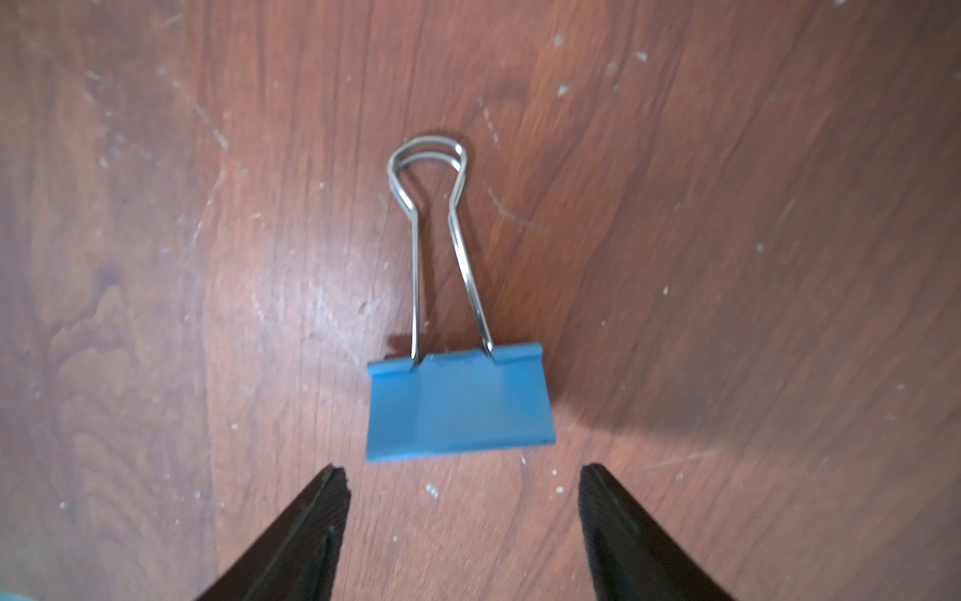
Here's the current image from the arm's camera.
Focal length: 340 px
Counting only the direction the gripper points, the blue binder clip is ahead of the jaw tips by 8 mm.
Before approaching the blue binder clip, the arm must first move 1 mm to the left and 22 mm up.
